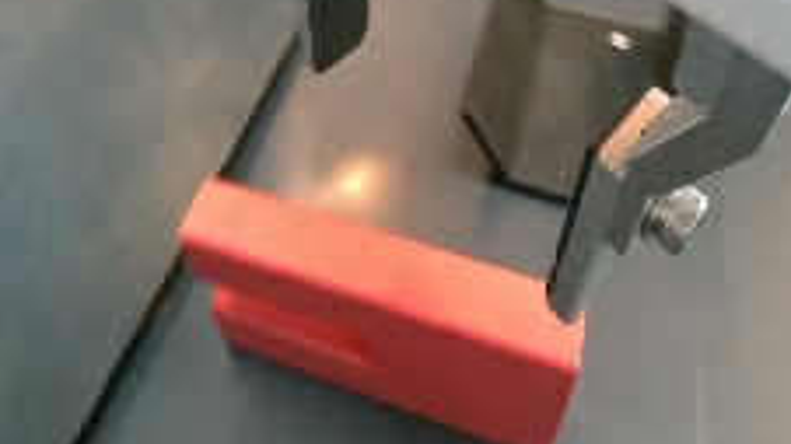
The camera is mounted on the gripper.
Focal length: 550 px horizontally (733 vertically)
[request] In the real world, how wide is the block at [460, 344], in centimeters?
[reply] 6.4 cm
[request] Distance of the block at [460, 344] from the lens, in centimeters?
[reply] 19.0 cm
